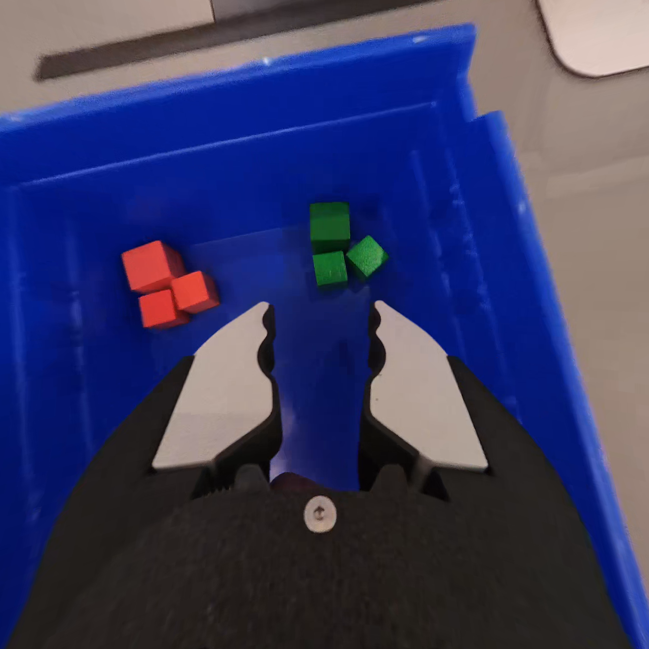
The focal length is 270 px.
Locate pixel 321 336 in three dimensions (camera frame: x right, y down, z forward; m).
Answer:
(-0.002, 0.009, 0.191)

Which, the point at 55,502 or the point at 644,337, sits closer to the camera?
the point at 55,502

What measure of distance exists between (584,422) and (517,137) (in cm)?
21.5

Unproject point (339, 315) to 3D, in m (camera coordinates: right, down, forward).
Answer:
(0.011, -0.006, 0.192)

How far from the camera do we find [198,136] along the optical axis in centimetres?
12.2

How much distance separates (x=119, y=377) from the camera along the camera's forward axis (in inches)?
6.35

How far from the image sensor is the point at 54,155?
0.384ft

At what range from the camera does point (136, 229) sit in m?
0.171

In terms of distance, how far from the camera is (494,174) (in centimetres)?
10.0

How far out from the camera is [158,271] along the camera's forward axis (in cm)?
17.1

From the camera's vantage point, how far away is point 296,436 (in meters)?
0.185

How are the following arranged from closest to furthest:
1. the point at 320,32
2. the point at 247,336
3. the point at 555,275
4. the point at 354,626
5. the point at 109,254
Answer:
1. the point at 354,626
2. the point at 247,336
3. the point at 109,254
4. the point at 555,275
5. the point at 320,32

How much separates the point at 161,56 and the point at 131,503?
314mm

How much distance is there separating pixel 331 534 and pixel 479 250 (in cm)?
11.6

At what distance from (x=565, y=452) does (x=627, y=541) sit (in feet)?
0.085

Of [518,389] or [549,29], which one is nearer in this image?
[518,389]

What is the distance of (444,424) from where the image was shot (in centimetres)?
6.9
